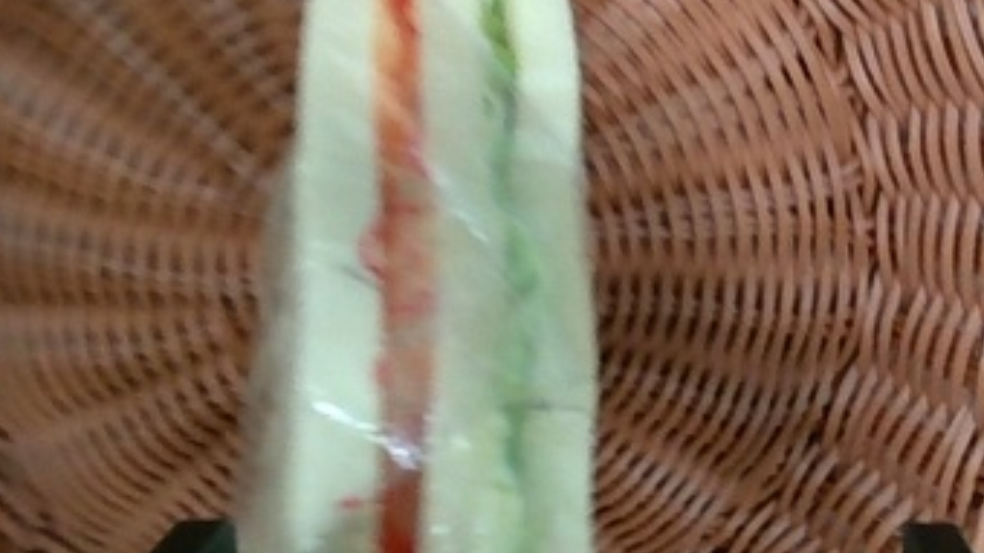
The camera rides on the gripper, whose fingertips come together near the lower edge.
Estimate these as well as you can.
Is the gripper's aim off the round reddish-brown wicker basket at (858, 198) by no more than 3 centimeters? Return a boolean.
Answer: False
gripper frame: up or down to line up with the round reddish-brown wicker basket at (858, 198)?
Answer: up
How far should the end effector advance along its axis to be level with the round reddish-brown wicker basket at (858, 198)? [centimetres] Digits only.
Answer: 10.5
